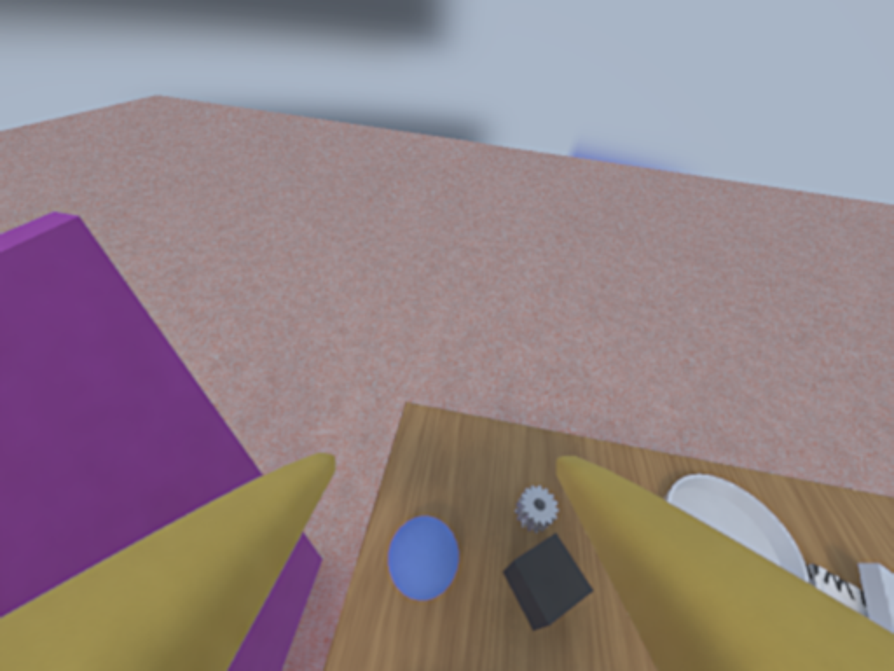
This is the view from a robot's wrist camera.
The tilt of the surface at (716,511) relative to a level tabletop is 0°.
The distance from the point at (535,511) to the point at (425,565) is 87mm.
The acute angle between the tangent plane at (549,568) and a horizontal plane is 0°.
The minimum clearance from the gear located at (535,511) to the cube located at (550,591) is 8mm.
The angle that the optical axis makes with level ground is 45°.
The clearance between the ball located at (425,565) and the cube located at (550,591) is 32mm.
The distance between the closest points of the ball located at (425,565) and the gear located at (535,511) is 52mm.
